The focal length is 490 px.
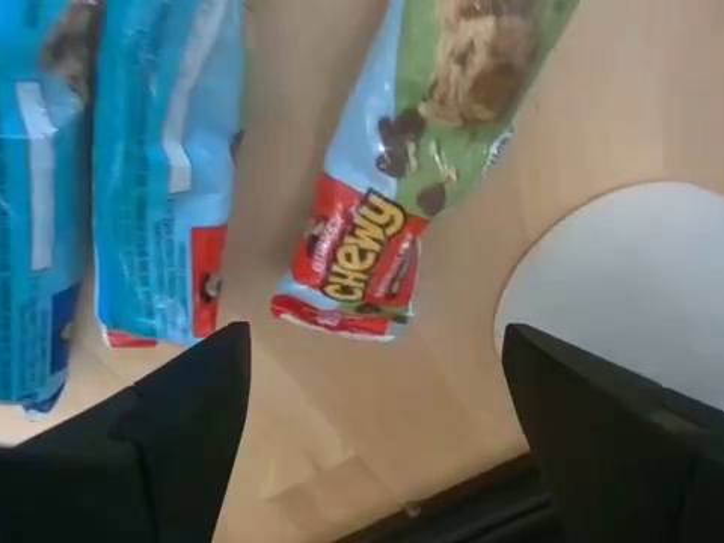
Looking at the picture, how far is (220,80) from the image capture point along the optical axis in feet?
0.317

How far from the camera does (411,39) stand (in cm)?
10.5

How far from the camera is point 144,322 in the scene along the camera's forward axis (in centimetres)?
12.2

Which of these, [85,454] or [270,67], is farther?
[270,67]

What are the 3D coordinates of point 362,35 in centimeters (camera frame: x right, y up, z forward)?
(0.0, 5.8, 11.9)

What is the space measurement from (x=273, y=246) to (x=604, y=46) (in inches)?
4.22

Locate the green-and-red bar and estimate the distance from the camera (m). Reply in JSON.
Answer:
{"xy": [423, 168], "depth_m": 0.118}

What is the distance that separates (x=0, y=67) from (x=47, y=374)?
0.085 m

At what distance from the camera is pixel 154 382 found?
0.072 meters

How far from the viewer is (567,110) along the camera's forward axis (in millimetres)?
145

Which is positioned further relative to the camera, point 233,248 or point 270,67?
point 233,248

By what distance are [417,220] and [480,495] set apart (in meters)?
0.170

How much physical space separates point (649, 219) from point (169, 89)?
0.447 ft

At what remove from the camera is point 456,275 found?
0.167 m

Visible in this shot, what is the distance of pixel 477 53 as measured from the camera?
106 millimetres

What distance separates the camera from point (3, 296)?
10.8 centimetres

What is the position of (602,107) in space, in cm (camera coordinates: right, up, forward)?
(7.0, 4.8, 14.7)
